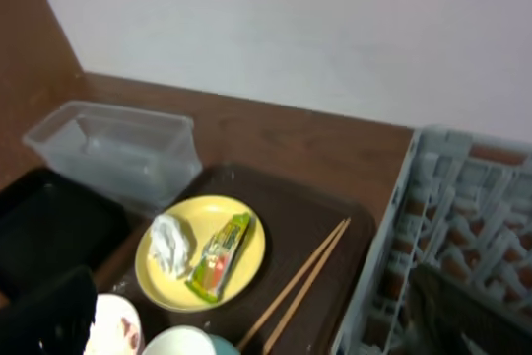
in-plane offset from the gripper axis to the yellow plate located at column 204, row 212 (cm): left by 7.0, down by 19.7
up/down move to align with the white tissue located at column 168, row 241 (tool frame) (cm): down by 20.5
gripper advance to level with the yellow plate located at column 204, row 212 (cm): 37.3
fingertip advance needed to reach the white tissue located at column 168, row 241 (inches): 12.1
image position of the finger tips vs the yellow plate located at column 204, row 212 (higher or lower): lower
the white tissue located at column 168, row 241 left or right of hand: left
